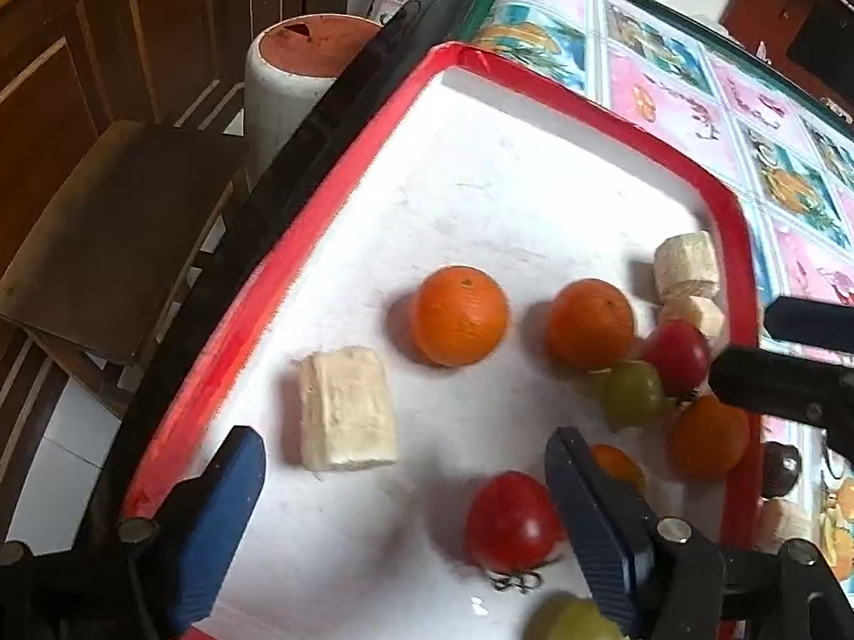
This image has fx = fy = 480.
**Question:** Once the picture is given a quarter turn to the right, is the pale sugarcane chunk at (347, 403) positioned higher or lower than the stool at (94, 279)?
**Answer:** Lower.

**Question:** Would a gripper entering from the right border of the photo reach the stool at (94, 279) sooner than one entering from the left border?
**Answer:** No.

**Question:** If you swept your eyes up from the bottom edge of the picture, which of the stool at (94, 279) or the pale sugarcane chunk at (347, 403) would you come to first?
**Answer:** The pale sugarcane chunk.

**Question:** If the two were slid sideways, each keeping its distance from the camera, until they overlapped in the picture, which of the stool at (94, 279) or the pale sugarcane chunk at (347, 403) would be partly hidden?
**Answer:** The stool.

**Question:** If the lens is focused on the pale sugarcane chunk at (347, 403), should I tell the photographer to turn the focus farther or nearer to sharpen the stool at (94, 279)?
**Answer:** Farther.

